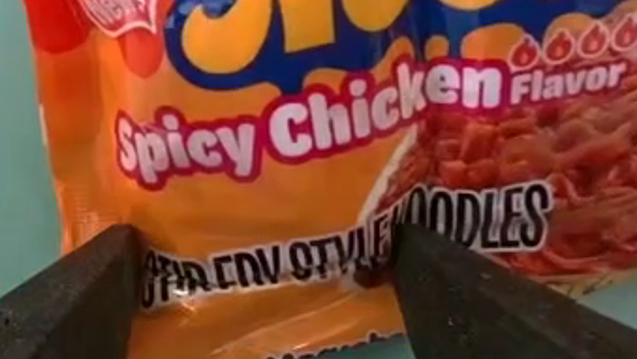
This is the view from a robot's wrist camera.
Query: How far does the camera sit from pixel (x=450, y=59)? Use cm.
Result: 10.0 centimeters
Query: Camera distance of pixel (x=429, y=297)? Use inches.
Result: 3.9 inches
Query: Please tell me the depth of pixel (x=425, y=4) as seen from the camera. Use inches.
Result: 3.8 inches
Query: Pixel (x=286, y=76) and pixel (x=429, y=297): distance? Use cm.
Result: 4.0 centimeters
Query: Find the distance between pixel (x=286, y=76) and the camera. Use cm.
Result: 8.8 centimeters
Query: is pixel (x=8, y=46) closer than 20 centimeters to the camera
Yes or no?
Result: yes
